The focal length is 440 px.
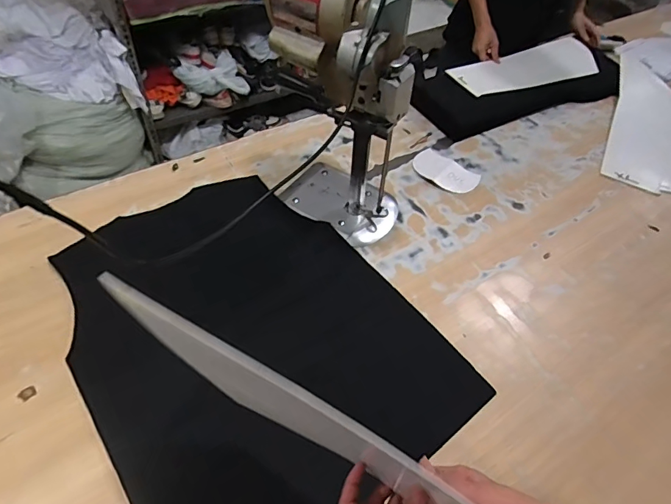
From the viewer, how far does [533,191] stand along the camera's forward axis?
3.405 ft

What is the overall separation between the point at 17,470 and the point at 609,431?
89.2cm

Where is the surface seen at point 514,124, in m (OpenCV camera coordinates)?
(0.481, -0.342, 1.155)

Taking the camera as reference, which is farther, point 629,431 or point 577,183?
point 577,183

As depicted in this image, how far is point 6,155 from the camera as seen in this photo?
1581 millimetres

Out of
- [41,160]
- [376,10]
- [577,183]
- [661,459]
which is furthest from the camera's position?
[41,160]

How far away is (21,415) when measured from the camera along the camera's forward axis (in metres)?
0.701

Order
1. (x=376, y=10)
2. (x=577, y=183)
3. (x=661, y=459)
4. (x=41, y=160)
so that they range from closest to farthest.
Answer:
(x=376, y=10) < (x=661, y=459) < (x=577, y=183) < (x=41, y=160)

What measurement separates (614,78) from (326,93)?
1000 millimetres

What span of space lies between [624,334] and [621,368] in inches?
4.19

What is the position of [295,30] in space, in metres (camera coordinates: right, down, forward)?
(-0.058, -0.335, 0.682)

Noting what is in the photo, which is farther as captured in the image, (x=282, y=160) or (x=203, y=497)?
(x=282, y=160)

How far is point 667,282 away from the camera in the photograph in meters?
0.968

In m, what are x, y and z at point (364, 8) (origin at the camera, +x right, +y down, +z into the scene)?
(0.042, -0.338, 0.617)

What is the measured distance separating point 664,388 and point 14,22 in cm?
211.2

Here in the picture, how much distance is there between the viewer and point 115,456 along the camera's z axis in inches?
26.21

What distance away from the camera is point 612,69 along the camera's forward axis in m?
1.263

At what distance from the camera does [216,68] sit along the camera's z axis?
6.339ft

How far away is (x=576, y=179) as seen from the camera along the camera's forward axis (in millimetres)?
1070

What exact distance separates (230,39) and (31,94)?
782mm

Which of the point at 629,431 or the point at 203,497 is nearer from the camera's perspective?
the point at 203,497

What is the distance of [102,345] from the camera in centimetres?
75.4

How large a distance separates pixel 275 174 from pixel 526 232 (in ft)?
1.923
